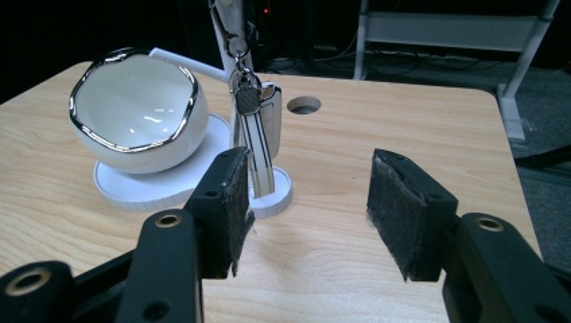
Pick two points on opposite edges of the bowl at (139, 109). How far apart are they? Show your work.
Actual size: about 13.1 cm
Opposite edges: (92, 64), (186, 157)
Apparent size = sqrt((186 - 92)^2 + (157 - 64)^2) = 132 px
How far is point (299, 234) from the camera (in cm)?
26.6
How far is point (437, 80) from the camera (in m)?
1.63
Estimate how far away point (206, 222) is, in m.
0.07
